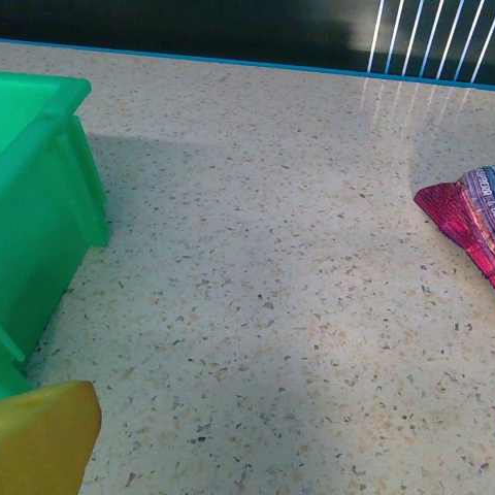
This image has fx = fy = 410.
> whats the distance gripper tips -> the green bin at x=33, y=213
133 mm
